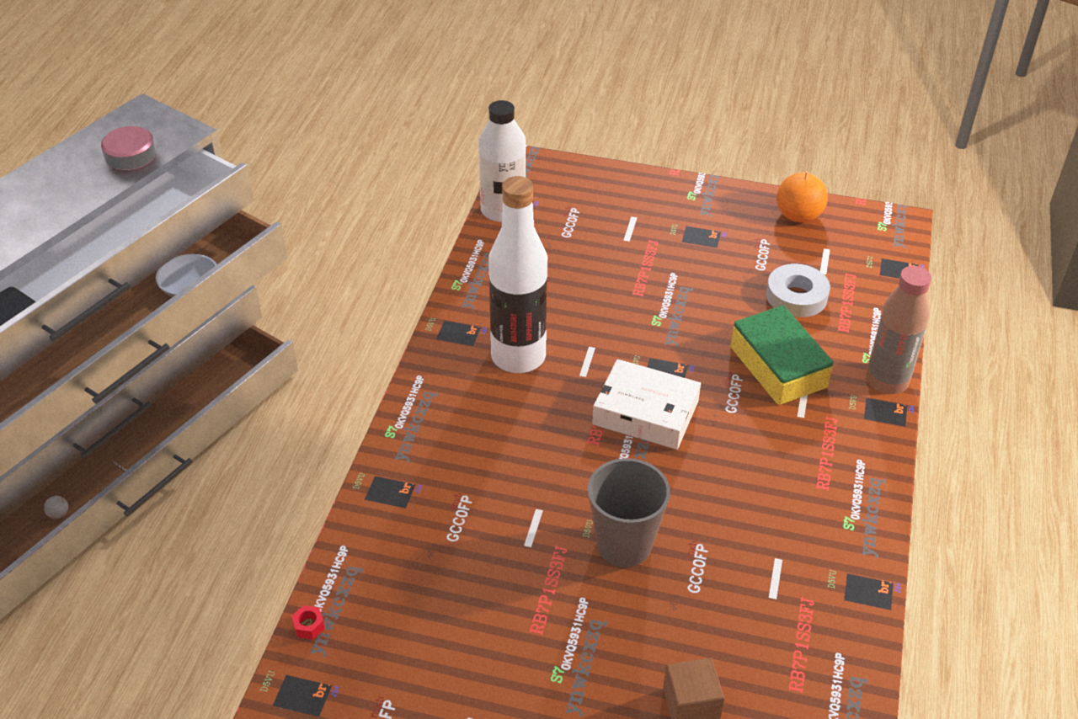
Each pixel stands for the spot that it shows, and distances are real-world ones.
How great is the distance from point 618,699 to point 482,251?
614 millimetres

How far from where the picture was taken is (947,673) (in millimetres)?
2107

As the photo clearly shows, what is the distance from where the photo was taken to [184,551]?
89.23 inches

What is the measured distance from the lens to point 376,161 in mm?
3056

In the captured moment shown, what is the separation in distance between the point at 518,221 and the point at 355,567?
0.37 m

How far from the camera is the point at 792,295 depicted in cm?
148.7

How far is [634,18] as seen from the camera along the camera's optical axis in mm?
3512

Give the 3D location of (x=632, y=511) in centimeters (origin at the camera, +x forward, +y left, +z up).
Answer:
(126.5, -9.0, -14.6)

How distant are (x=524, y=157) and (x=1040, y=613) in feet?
4.10

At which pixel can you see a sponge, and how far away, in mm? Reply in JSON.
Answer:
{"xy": [781, 354], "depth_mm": 1390}

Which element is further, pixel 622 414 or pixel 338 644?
pixel 622 414

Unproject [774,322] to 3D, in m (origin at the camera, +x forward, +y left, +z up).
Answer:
(1.425, -0.255, 0.040)

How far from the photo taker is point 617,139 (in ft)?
10.25

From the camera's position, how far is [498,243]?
132.2 centimetres

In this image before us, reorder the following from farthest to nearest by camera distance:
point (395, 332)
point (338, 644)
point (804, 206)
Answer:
point (395, 332) → point (804, 206) → point (338, 644)

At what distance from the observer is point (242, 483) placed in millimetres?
2373

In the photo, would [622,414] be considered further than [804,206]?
No

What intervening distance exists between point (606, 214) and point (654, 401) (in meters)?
0.34
